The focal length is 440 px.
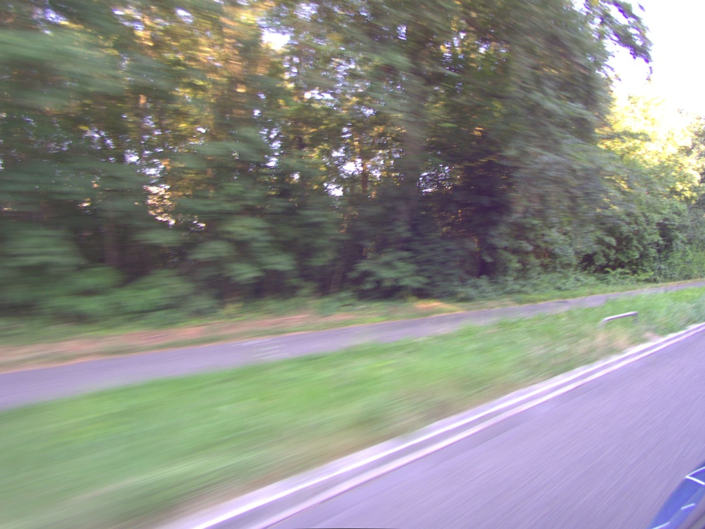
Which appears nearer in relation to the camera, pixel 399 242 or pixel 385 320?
pixel 385 320

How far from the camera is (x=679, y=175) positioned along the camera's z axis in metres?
27.2

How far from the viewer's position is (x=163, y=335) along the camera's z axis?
766 cm

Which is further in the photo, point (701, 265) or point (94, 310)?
point (701, 265)

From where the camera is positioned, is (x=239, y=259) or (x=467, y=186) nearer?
(x=239, y=259)

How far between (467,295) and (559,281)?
23.6ft

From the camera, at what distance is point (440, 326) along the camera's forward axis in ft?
29.4

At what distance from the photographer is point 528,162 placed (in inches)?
330

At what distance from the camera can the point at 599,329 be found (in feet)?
24.6

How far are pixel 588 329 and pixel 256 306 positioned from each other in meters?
6.91

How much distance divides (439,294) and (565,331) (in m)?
6.68

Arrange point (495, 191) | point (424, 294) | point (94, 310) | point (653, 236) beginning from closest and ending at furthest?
point (94, 310) → point (424, 294) → point (495, 191) → point (653, 236)

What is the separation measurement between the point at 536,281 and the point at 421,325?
35.9 feet

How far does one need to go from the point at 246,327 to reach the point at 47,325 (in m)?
3.38

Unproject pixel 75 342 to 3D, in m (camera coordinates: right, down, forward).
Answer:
(-4.37, 1.18, 6.85)

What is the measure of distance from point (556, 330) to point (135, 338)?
23.1 ft

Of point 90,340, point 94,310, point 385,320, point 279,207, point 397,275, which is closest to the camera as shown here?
point 90,340

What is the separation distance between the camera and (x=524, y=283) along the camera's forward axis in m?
17.8

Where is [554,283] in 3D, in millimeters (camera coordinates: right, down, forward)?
(8613, 775, 18816)

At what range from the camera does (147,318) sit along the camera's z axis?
324 inches

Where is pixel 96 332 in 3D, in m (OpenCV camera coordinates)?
(-4.44, 1.13, 7.56)

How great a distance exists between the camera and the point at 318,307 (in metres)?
10.6

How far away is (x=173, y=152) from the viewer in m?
8.34
